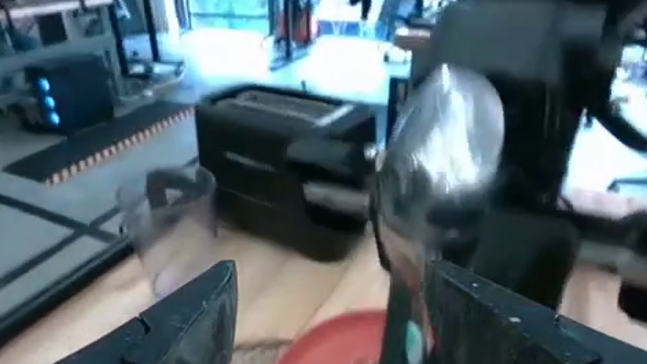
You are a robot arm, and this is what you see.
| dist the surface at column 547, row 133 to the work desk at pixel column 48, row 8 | 3.57 m |
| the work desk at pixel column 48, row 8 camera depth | 2.93 m |
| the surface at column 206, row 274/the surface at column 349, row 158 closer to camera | The surface at column 206, row 274 |
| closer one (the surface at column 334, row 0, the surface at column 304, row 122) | The surface at column 304, row 122 |
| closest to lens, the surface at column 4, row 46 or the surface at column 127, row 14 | The surface at column 4, row 46 |
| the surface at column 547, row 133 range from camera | 0.17 m |
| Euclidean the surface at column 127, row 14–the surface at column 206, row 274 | 4.82 m |
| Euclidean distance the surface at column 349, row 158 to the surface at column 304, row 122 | 0.29 m |
